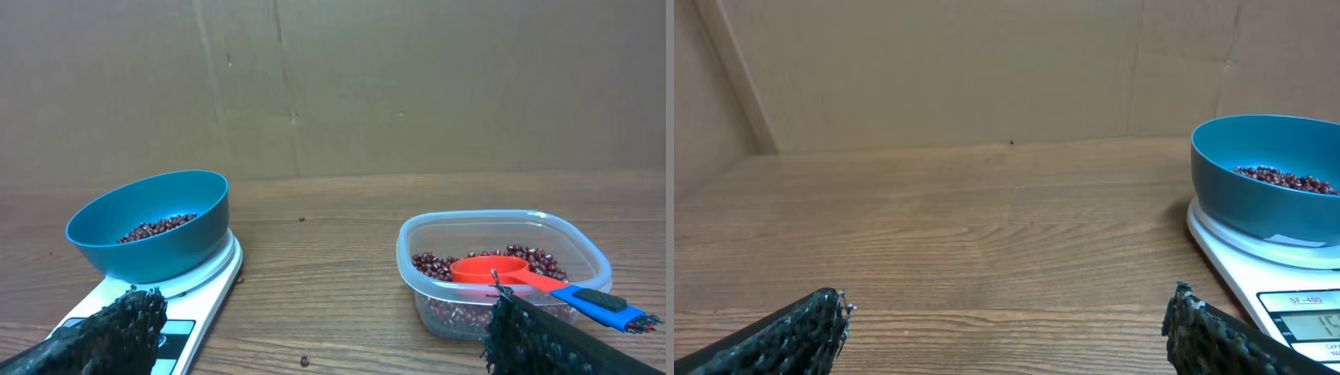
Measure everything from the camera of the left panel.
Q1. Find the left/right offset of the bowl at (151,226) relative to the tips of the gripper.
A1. 229 millimetres to the left

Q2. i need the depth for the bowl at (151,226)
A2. 426 millimetres

